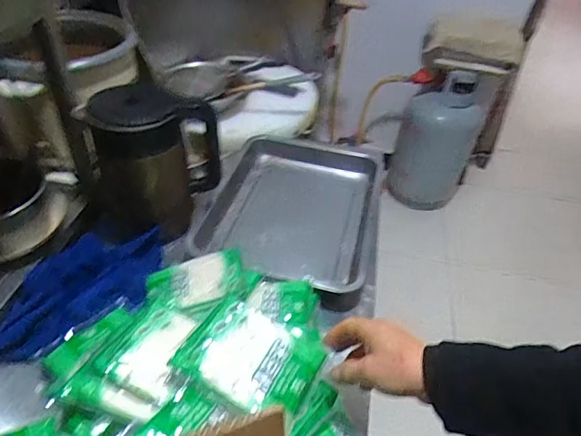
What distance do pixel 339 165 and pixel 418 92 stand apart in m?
1.019

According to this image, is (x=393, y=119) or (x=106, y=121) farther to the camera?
(x=393, y=119)

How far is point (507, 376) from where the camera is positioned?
17.66 inches

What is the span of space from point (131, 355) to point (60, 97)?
1.406 ft

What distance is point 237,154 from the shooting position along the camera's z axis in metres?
1.042

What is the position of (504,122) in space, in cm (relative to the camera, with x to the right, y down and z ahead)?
(104.2, -46.5, 224.8)

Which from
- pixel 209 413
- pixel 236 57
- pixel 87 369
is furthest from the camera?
pixel 236 57

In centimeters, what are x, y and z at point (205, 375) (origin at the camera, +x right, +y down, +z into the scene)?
(-9.4, 17.5, 51.3)

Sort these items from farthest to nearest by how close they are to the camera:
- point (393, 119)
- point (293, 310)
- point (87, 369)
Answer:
point (393, 119) → point (293, 310) → point (87, 369)

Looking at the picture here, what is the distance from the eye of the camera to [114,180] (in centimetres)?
74.3

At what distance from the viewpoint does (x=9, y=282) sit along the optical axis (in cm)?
67.1

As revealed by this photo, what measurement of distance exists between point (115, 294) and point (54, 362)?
0.391 ft

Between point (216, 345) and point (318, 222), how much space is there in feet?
1.289

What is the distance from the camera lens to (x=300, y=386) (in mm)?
529

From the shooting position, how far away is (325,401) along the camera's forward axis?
1.824 ft

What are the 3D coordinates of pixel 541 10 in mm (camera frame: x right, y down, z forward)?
(952, -787, 1753)

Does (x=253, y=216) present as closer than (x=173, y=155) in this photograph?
No

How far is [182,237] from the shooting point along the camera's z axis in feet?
2.656

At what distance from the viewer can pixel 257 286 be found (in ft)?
2.216

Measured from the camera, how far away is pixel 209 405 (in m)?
0.500

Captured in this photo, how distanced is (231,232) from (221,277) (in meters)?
0.187

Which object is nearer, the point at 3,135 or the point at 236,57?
the point at 3,135

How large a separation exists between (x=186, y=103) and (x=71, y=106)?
0.576ft
